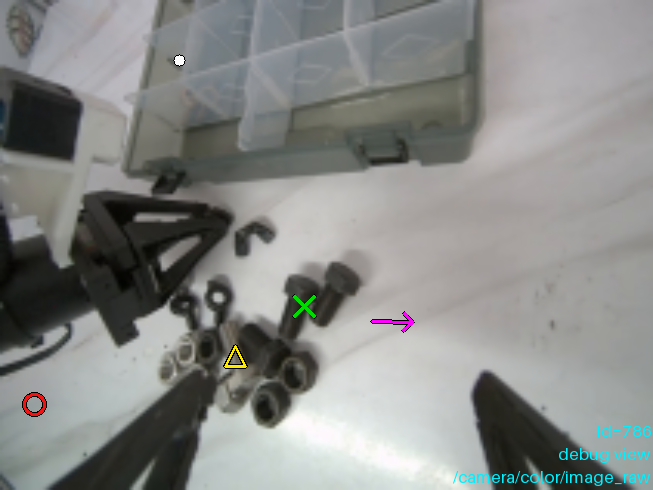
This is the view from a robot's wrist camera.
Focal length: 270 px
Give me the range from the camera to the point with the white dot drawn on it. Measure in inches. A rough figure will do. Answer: 11
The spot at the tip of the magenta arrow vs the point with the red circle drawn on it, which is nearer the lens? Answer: spot at the tip of the magenta arrow
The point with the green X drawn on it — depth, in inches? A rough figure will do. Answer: 8
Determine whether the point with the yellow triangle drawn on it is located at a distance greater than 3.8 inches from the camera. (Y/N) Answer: Y
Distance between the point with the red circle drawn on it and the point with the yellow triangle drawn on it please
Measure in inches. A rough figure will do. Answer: 13
